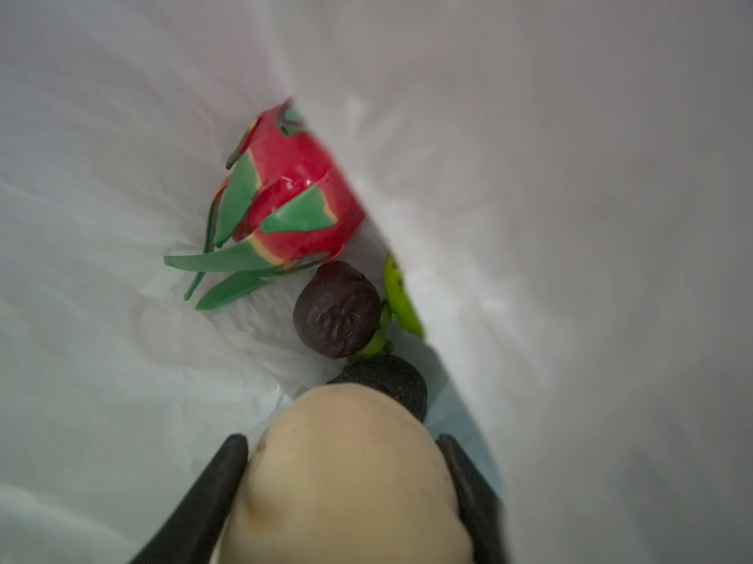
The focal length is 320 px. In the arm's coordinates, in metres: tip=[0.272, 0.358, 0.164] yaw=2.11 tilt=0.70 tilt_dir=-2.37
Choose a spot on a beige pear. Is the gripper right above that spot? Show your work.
Beige pear: pixel (347, 493)
Going straight down, the gripper lands at: (338, 454)
Gap right in the image: about 0.007 m
Gap up in the image: about -0.001 m
Image right, in the arm's axes = (cos(yaw), sin(yaw)) = (cos(2.11), sin(2.11)) = (-0.513, 0.858)
Image up, in the arm's axes = (-sin(yaw), cos(yaw)) = (-0.858, -0.513)
Move = gap right * image right + gap up * image up = 0.007 * (-0.513, 0.858) + (-0.001) * (-0.858, -0.513) = (-0.003, 0.007) m
Target = tip + move = (0.272, 0.358) + (-0.003, 0.007) = (0.269, 0.365) m
Length of the move = sqrt((-0.003)^2 + 0.007^2) = 0.008 m
Lined up (within 0.02 m)? 0.008 < 0.02, so yes
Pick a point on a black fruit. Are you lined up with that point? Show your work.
Black fruit: pixel (336, 314)
Going straight down, the gripper lands at: (338, 454)
Gap right in the image: about -0.018 m
Gap up in the image: about 0.047 m
Image right, in the arm's axes = (cos(yaw), sin(yaw)) = (cos(2.11), sin(2.11)) = (-0.513, 0.858)
Image up, in the arm's axes = (-sin(yaw), cos(yaw)) = (-0.858, -0.513)
Move = gap right * image right + gap up * image up = -0.018 * (-0.513, 0.858) + 0.047 * (-0.858, -0.513) = (-0.031, -0.040) m
Target = tip + move = (0.272, 0.358) + (-0.031, -0.040) = (0.241, 0.318) m
Length of the move = sqrt((-0.031)^2 + (-0.040)^2) = 0.051 m
Lined up (within 0.02 m)? 0.051 >= 0.02, so no
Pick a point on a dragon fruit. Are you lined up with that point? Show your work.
Dragon fruit: pixel (299, 184)
Going straight down, the gripper lands at: (338, 454)
Gap right in the image: about -0.029 m
Gap up in the image: about 0.109 m
Image right, in the arm's axes = (cos(yaw), sin(yaw)) = (cos(2.11), sin(2.11)) = (-0.513, 0.858)
Image up, in the arm's axes = (-sin(yaw), cos(yaw)) = (-0.858, -0.513)
Move = gap right * image right + gap up * image up = -0.029 * (-0.513, 0.858) + 0.109 * (-0.858, -0.513) = (-0.079, -0.081) m
Target = tip + move = (0.272, 0.358) + (-0.079, -0.081) = (0.193, 0.277) m
Length of the move = sqrt((-0.079)^2 + (-0.081)^2) = 0.113 m
Lined up (within 0.02 m)? 0.113 >= 0.02, so no
